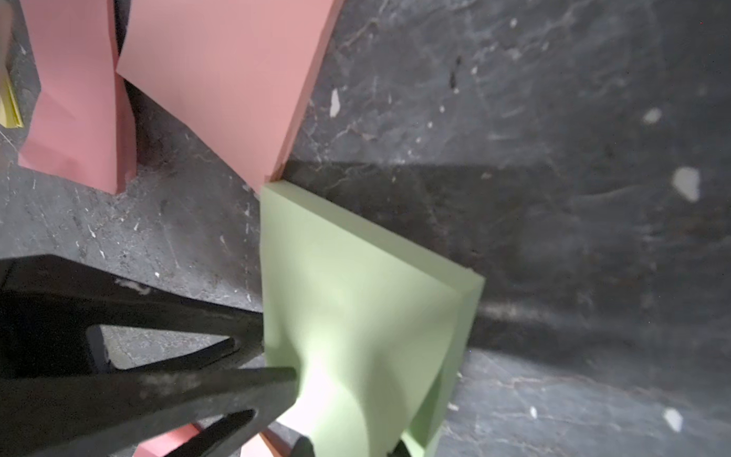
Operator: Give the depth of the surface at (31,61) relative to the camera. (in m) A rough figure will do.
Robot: 0.18 metres.
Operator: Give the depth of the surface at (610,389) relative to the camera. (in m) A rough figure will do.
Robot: 0.10 metres.
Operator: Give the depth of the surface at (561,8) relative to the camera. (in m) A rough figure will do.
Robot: 0.08 metres.
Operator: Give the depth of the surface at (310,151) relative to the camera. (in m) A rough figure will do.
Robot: 0.12 metres.
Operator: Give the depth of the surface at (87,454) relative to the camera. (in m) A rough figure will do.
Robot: 0.07 metres.
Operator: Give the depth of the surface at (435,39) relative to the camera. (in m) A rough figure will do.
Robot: 0.09 metres.
